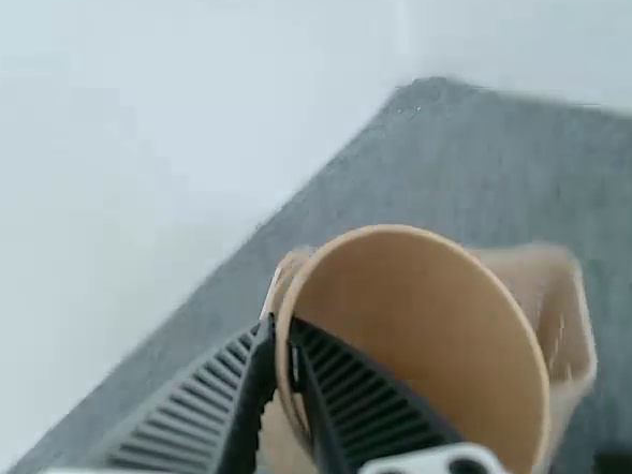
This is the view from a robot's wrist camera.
The surface at (340, 129) or the surface at (197, 113), which one's closer?

the surface at (197, 113)

depth check: the surface at (234, 160) vs the surface at (93, 28), which is farther

the surface at (234, 160)

Give the depth of the surface at (155, 176) relative to the camera. Use centimetres.

42.7 cm

Which is more close to camera, the surface at (605, 429) or the surface at (179, 130)?

the surface at (605, 429)

